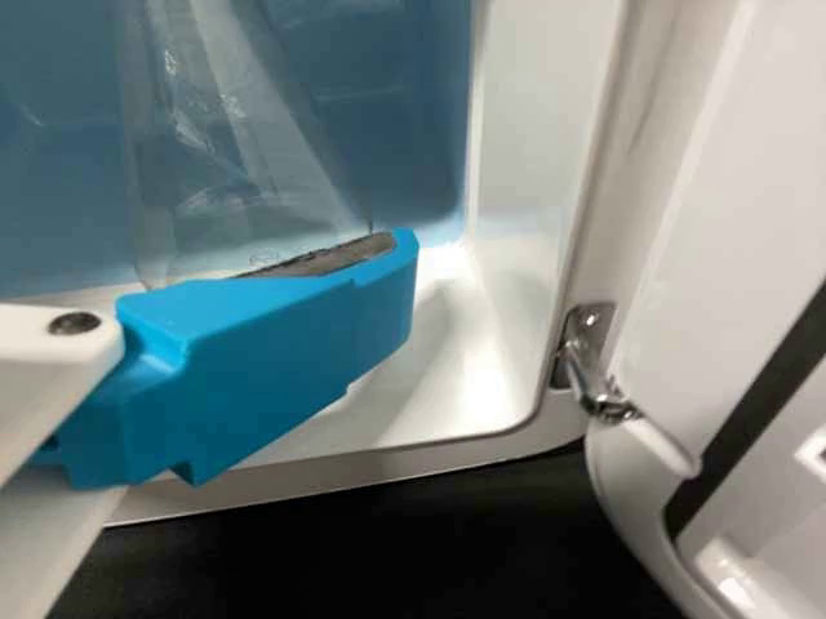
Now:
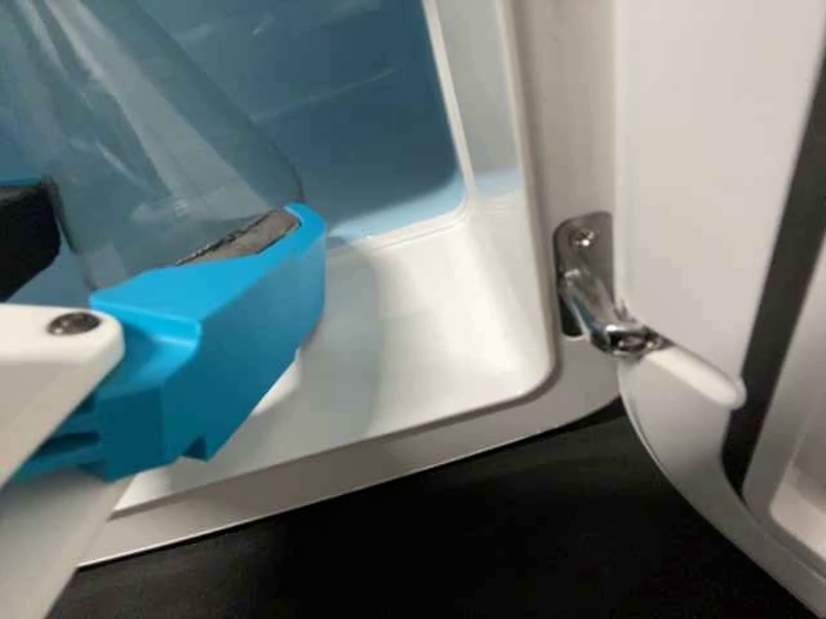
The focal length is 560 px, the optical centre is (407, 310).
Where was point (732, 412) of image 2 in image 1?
[684, 480]
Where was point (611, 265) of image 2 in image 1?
[604, 342]
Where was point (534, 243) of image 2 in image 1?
[552, 314]
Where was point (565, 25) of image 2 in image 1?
[630, 167]
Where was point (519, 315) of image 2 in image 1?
[507, 358]
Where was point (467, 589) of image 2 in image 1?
[428, 591]
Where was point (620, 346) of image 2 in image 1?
[604, 412]
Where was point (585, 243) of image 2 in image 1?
[589, 321]
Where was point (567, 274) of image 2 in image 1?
[569, 342]
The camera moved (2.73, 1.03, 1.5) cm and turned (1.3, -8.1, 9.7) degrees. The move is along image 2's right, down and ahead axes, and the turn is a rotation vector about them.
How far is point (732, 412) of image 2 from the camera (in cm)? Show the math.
Match in image 1: (684, 480)
Lens distortion: small
Corrected for the turn = (684, 480) rotated by (-1.3, 8.1, -9.7) degrees = (822, 449)
Shift in x = 822 - 732 = 90 px
Pixels from centre = 822 - 407 = 415 px
Depth = (focal length · move right - pixels from centre · move ahead) / shift = (560 · 2.73 - 415 · 1.5) / 90 = (1528.8 - 622.5) / 90 = 906.3 / 90 = 10.1 cm
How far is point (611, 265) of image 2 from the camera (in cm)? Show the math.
Match in image 1: (604, 342)
Lens distortion: small
Corrected for the turn = (604, 342) rotated by (-1.3, 8.1, -9.7) degrees = (702, 314)
Shift in x = 702 - 611 = 91 px
Pixels from centre = 702 - 407 = 295 px
Depth = (focal length · move right - pixels from centre · move ahead) / shift = (560 · 2.73 - 295 · 1.5) / 91 = (1528.8 - 442.5) / 91 = 1086.3 / 91 = 11.9 cm
